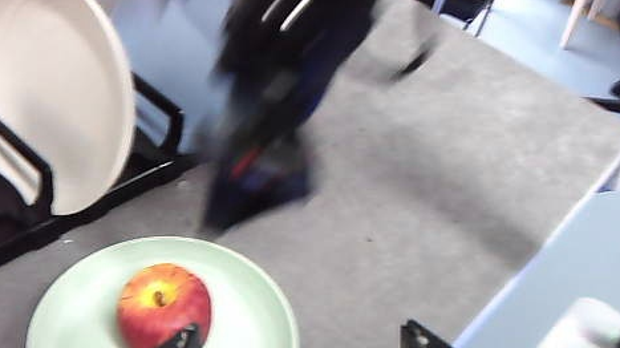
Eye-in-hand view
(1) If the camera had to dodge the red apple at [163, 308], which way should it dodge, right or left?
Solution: right
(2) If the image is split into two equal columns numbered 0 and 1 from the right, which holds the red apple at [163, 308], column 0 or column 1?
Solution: column 1
